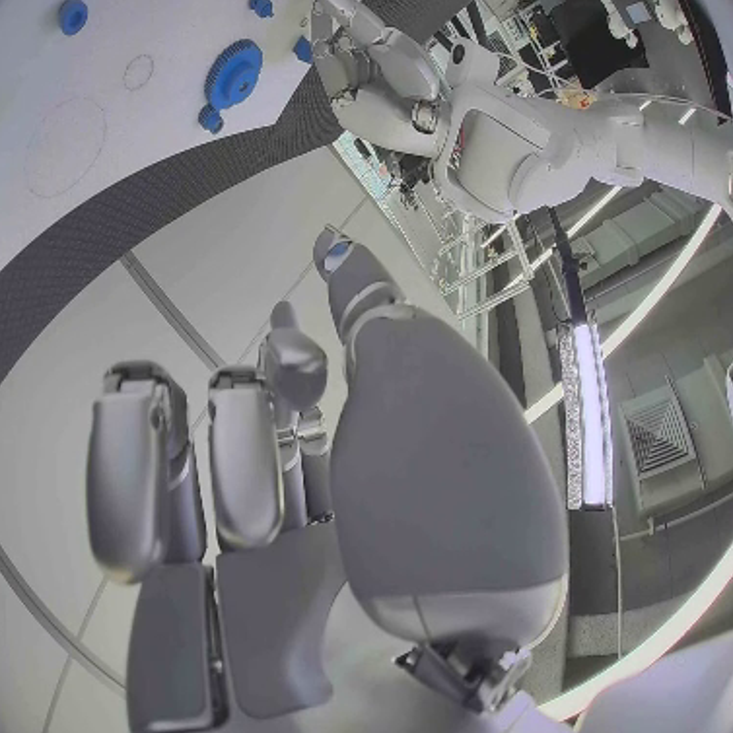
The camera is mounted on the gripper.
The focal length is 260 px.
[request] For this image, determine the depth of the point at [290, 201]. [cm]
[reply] Approximately 107 cm.
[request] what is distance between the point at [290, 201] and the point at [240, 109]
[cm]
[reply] Approximately 93 cm.
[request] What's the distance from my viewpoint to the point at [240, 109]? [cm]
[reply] Approximately 23 cm.
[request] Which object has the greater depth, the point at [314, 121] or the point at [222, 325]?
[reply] The point at [222, 325].
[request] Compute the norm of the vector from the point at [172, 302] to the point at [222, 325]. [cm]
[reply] Approximately 19 cm.
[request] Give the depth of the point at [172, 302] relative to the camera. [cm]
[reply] Approximately 73 cm.
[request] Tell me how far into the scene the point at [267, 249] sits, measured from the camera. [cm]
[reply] Approximately 99 cm.
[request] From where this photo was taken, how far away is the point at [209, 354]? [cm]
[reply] Approximately 78 cm.
